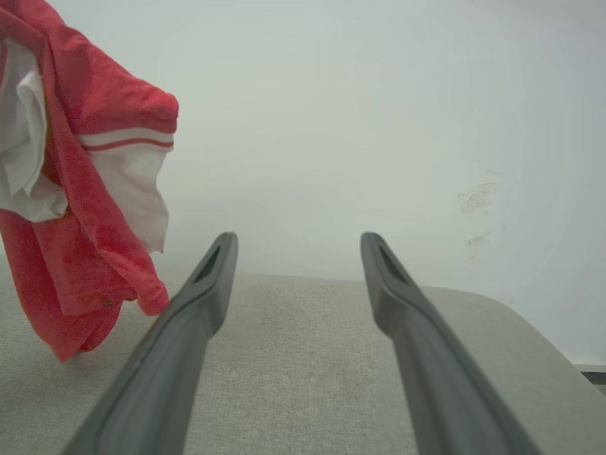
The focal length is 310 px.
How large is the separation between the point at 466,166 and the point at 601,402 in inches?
16.45

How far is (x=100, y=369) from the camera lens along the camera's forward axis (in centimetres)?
27.7

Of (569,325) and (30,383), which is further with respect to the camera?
(569,325)

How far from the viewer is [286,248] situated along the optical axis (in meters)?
0.670

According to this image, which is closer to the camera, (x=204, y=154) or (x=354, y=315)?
(x=354, y=315)

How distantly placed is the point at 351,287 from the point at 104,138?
0.386 m

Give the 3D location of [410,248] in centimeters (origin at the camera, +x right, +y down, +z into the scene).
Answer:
(22.9, 4.4, 66.0)

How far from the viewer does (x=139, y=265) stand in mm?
200

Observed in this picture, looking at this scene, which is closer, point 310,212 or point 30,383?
point 30,383

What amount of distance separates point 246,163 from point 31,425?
491mm

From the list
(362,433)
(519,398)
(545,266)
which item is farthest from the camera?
(545,266)

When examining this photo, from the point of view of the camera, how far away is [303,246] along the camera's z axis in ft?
2.191

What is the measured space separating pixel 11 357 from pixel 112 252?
0.212 m

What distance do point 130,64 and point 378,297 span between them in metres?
0.668

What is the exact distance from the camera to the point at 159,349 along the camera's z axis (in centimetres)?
6.8

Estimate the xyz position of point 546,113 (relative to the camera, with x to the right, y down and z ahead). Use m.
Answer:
(0.451, -0.211, 0.563)

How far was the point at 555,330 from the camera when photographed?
2.350 ft

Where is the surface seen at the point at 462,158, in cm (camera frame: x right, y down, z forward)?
(30.7, -13.4, 59.6)

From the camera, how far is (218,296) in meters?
0.087

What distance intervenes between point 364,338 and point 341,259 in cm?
32.5

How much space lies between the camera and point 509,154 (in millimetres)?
590

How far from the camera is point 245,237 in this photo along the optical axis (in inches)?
26.08

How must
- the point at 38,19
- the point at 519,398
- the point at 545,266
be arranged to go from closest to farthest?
the point at 38,19 < the point at 519,398 < the point at 545,266
